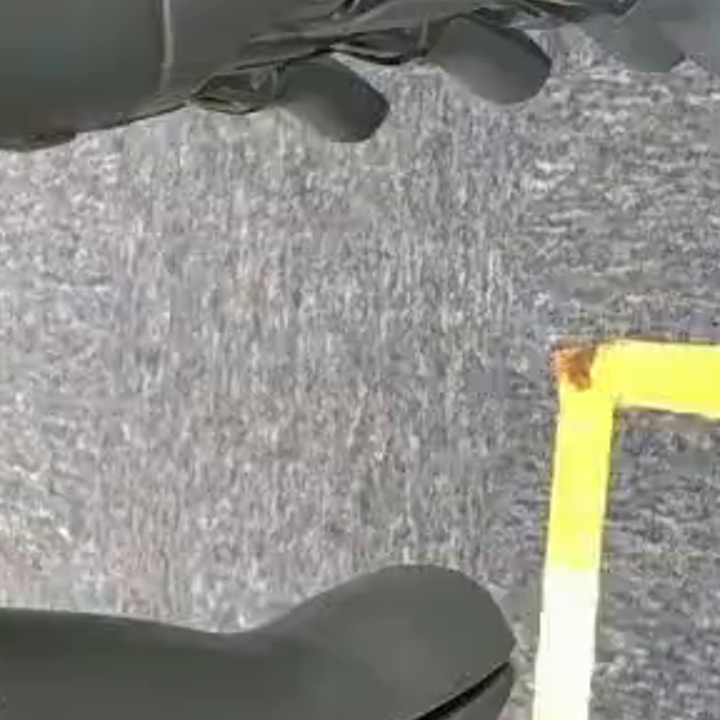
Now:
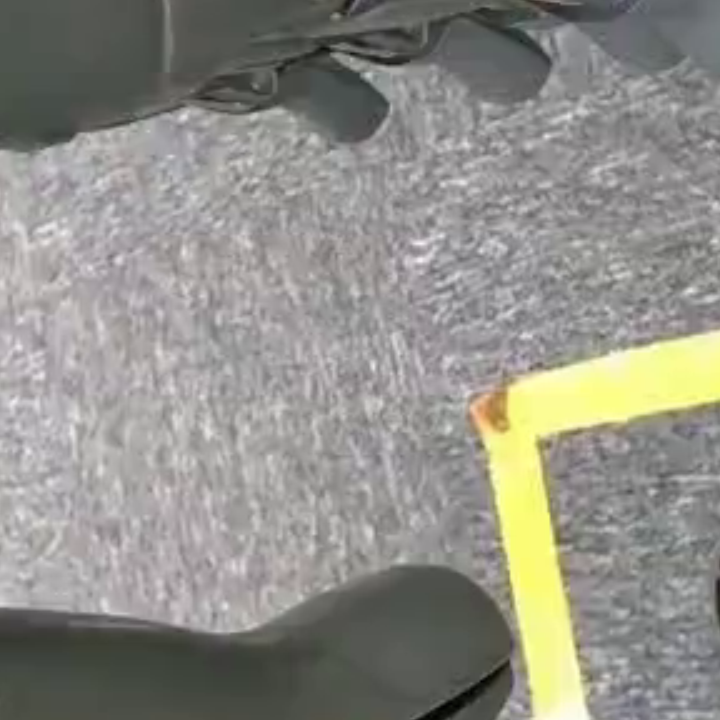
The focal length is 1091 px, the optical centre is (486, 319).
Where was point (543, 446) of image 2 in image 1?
[620, 416]
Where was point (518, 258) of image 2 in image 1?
[647, 216]
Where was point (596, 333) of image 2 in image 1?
[709, 319]
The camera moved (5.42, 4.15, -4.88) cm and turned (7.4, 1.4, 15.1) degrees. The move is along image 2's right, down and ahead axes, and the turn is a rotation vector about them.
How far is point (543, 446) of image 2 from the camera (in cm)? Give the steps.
Same point in image 1: (620, 416)
Lens distortion: small
Corrected for the turn = (620, 416) rotated by (-7.4, -1.4, -15.1) degrees = (635, 523)
Shift in x = 635 - 543 = 92 px
Pixels from centre = 635 - 486 = 149 px
Depth = (focal length * move right - pixels from centre * move ahead) / shift = (1091 * 5.42 - 149 * (-4.88)) / 92 = (5913.22 - (-727.12)) / 92 = 6640.34 / 92 = 72.2 cm
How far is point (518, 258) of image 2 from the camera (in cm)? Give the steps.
Same point in image 1: (647, 216)
Lens distortion: small
Corrected for the turn = (647, 216) rotated by (-7.4, -1.4, -15.1) degrees = (606, 321)
Shift in x = 606 - 518 = 88 px
Pixels from centre = 606 - 486 = 120 px
Depth = (focal length * move right - pixels from centre * move ahead) / shift = (1091 * 5.42 - 120 * (-4.88)) / 88 = (5913.22 - (-585.6)) / 88 = 6498.82 / 88 = 73.9 cm
